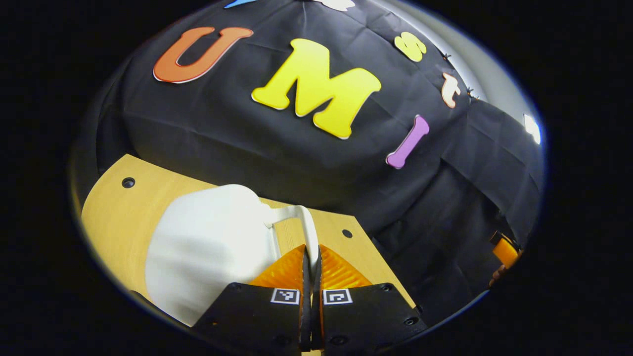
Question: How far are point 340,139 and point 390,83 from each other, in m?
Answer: about 0.334 metres

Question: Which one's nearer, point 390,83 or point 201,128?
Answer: point 201,128

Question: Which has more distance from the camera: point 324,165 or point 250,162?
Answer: point 324,165

